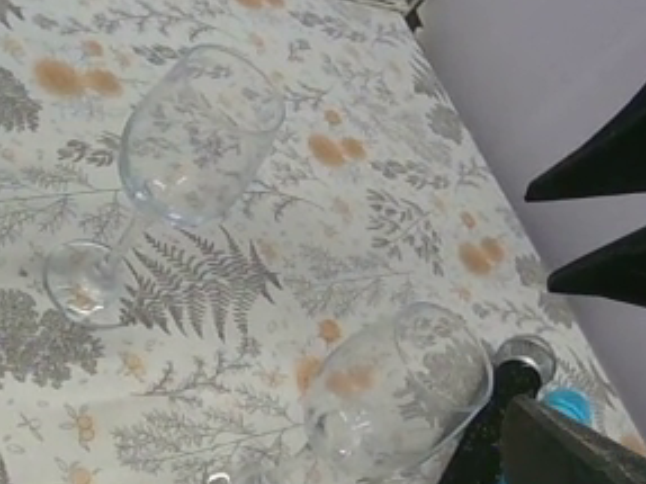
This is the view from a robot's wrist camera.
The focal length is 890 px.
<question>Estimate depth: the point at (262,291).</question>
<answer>68 cm.</answer>
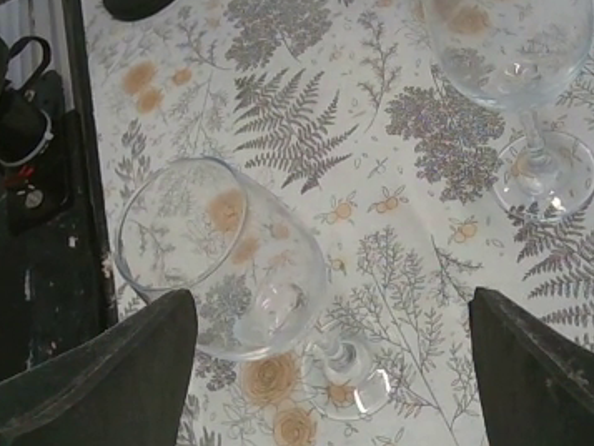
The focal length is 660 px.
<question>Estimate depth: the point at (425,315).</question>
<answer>41 cm.</answer>
